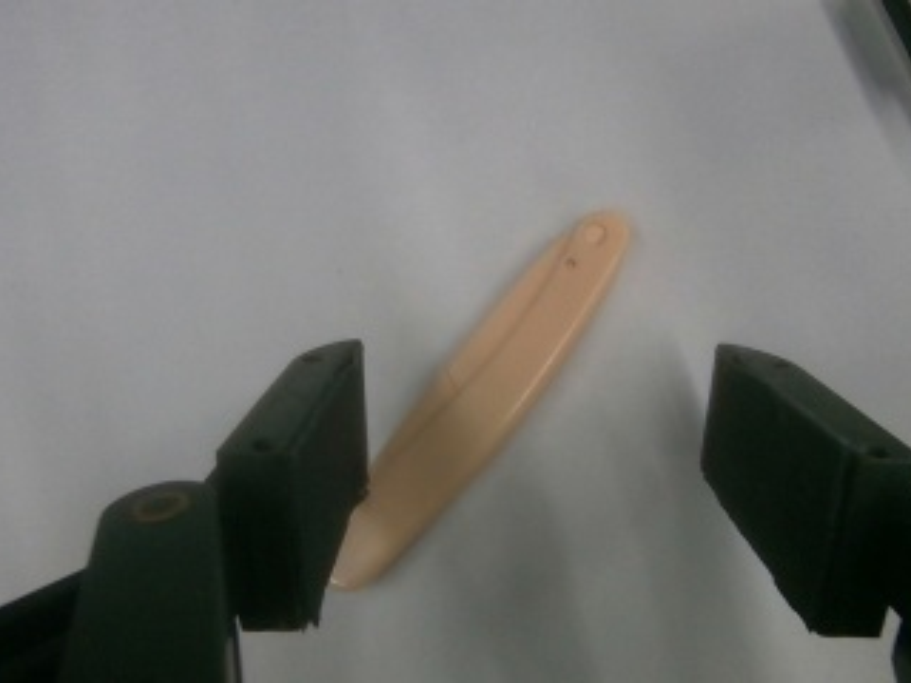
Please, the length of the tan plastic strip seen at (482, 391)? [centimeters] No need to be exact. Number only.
8

